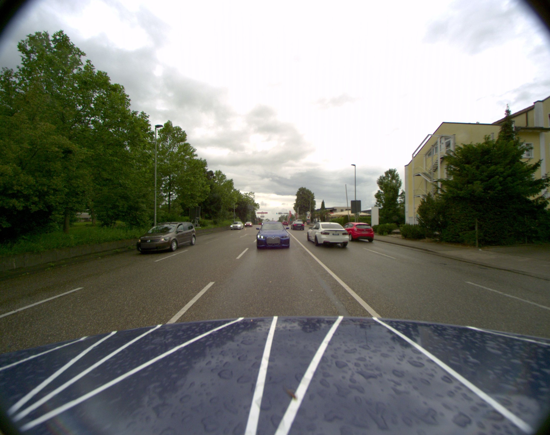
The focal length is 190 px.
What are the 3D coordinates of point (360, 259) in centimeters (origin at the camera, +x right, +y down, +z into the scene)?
(359, 170, 822)

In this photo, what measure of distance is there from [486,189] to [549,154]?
2015 centimetres

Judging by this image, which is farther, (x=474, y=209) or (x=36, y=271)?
(x=474, y=209)

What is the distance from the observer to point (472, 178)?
33.1ft

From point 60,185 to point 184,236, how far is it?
5.61 meters

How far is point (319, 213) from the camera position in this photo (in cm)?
5185

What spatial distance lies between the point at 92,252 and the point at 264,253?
8.27 meters

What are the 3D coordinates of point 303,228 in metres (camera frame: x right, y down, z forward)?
(4.07, 1.25, 28.58)

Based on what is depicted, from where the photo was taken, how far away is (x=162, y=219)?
1712 cm

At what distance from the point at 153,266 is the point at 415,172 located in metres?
34.1

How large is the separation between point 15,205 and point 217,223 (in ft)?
89.9

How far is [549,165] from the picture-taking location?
19.6 meters

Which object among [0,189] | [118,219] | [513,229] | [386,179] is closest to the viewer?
[0,189]

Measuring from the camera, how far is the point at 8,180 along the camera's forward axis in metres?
5.79

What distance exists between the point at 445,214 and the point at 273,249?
35.0ft

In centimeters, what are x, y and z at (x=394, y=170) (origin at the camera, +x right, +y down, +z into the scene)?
(2299, -956, 3736)

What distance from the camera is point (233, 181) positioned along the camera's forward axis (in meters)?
38.4

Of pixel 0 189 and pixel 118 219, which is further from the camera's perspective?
pixel 118 219

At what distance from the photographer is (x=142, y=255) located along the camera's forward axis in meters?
10.2

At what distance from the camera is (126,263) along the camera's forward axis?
8.37m

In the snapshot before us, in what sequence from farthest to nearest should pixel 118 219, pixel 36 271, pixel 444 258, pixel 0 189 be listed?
pixel 118 219, pixel 444 258, pixel 36 271, pixel 0 189

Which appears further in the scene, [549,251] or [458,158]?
[458,158]

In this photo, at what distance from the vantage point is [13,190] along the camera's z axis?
6035mm
